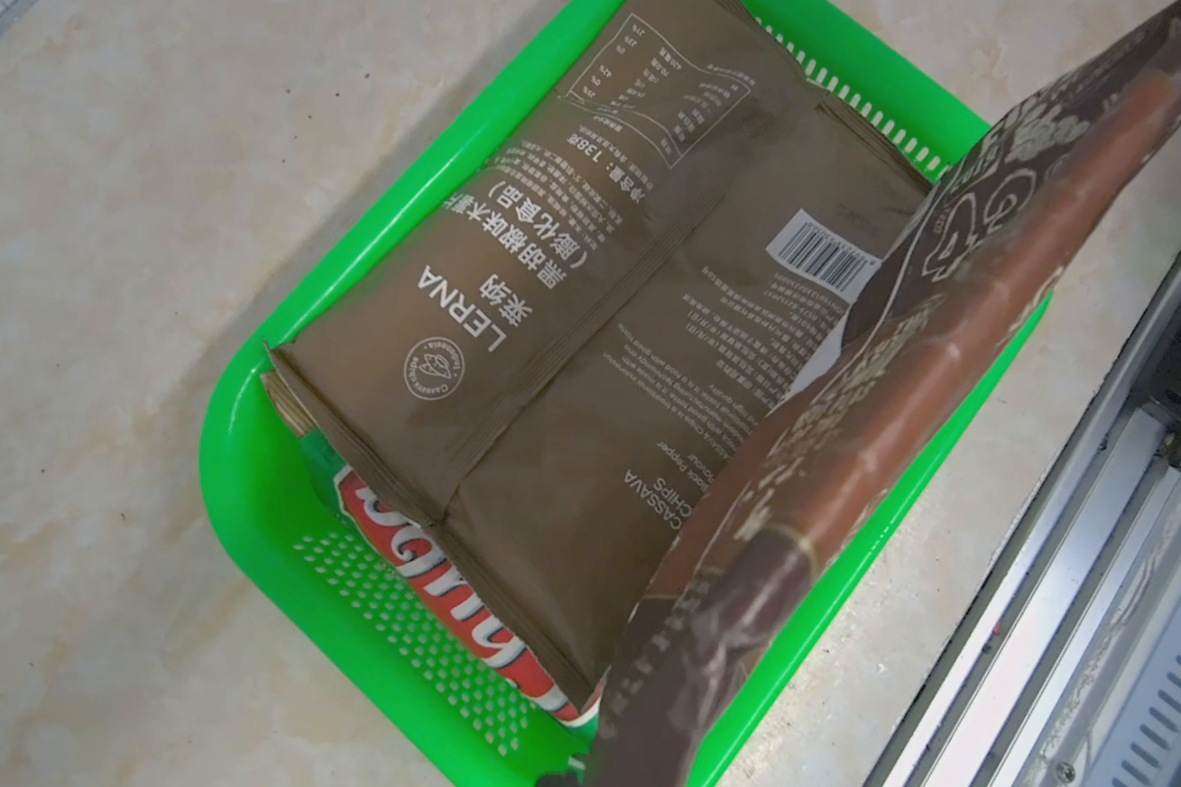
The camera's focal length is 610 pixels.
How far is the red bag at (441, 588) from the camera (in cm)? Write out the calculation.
Physical size ≈ 14.0 cm
Endpoints: (333, 477), (577, 726)
Apparent size = √((577 - 333)² + (726 - 477)²) = 349 px
Distance from the camera = focal length · physical size / apparent size = 610 · 14.0 / 349 = 24.5 cm
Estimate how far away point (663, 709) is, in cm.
7.7
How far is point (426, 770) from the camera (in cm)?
32.6
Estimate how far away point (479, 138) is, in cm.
28.9
